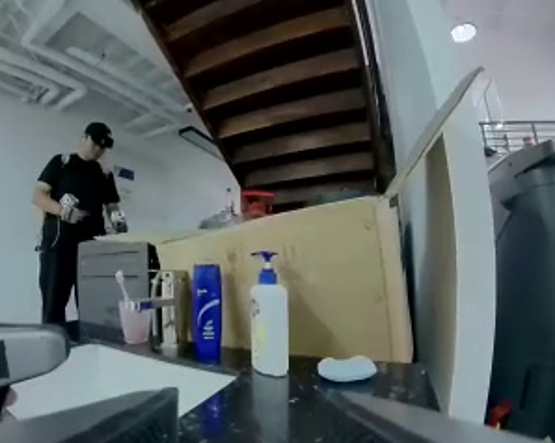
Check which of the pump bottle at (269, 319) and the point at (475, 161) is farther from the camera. point at (475, 161)
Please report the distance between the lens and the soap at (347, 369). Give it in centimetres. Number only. 38.1
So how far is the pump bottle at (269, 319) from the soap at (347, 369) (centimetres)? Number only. 14.2
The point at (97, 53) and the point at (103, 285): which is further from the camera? point at (97, 53)
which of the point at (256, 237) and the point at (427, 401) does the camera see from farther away point at (256, 237)
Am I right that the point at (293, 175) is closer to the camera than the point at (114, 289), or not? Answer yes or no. no
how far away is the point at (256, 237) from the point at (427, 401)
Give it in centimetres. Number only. 38.1
